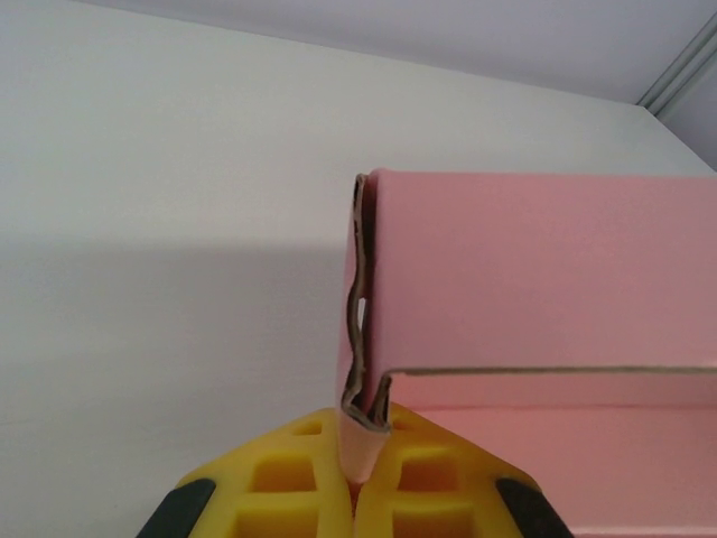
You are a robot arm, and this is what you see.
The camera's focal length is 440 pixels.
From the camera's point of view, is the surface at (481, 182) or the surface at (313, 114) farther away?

surface at (313, 114)

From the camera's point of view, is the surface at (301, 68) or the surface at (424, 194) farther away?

surface at (301, 68)

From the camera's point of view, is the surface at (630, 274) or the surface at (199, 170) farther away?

surface at (199, 170)

